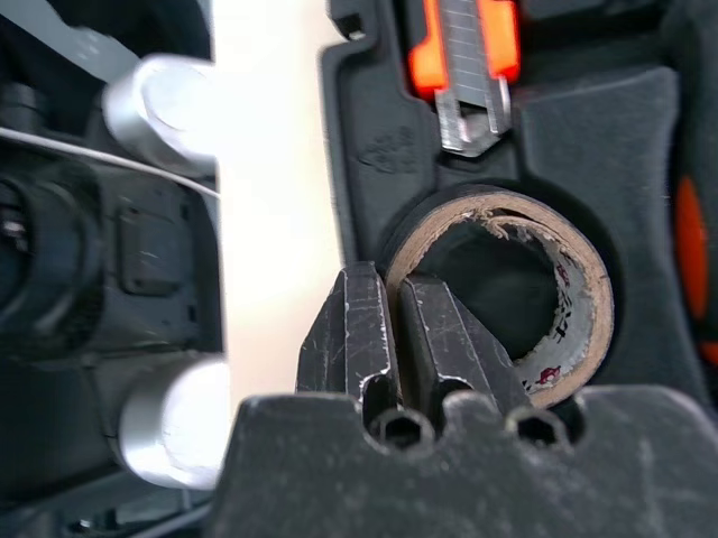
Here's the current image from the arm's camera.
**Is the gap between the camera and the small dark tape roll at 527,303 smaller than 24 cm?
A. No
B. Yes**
B.

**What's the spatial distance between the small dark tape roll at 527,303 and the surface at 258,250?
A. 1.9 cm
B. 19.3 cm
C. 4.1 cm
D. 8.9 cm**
D.

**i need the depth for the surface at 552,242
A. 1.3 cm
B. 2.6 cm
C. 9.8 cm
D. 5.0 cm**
C.

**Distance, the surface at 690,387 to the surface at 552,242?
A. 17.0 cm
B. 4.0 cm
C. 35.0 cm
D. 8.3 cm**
B.

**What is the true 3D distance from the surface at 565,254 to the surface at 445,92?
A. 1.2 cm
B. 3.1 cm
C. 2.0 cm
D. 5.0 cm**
D.

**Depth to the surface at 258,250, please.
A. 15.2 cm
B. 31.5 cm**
A.

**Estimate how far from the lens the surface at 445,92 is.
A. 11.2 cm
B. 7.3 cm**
A.

